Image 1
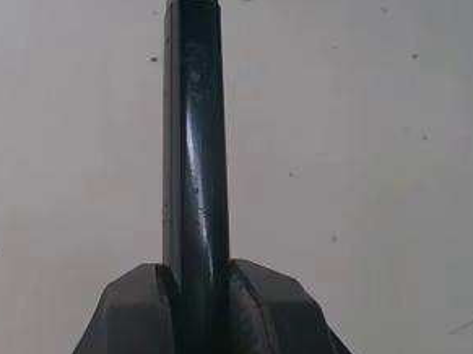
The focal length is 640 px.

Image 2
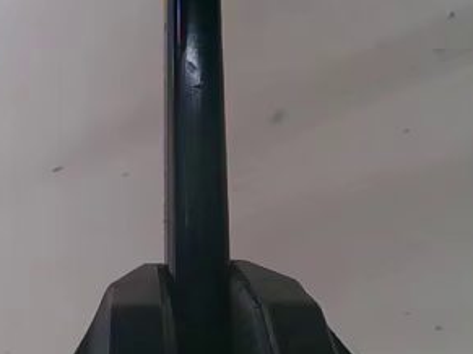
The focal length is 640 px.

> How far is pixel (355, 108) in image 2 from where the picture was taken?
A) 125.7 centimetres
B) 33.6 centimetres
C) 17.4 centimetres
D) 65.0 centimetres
C
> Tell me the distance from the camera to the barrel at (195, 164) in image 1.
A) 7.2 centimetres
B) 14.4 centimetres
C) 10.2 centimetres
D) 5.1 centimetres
C
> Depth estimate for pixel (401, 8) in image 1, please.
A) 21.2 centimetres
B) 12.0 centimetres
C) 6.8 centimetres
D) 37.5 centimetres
A
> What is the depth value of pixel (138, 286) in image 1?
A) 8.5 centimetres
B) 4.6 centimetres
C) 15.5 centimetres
A
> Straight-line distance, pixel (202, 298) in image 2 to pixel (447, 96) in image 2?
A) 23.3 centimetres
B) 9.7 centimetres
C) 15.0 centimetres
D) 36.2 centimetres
B
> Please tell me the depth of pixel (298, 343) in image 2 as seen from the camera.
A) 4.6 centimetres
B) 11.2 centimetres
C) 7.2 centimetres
C
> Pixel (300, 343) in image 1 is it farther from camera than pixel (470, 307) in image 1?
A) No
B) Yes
A
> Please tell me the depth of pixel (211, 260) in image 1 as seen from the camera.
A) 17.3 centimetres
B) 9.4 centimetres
B
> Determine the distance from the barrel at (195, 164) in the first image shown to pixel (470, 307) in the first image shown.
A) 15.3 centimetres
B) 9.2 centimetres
B
